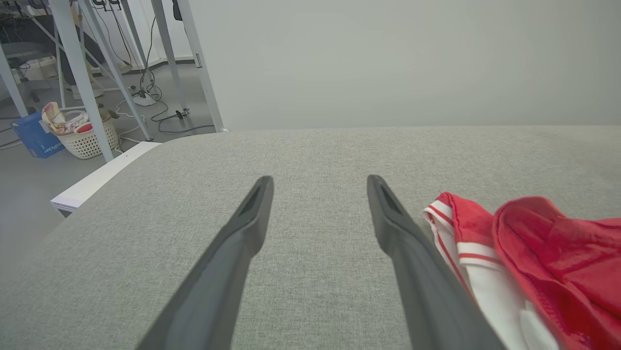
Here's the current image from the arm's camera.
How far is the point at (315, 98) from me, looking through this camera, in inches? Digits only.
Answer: 25.1
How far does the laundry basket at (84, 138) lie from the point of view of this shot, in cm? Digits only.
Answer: 107.7
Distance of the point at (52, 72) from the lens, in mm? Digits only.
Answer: 1844
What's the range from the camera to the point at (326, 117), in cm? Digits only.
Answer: 66.6
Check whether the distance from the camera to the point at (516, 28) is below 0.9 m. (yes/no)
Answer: Yes
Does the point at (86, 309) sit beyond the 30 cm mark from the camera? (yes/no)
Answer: No
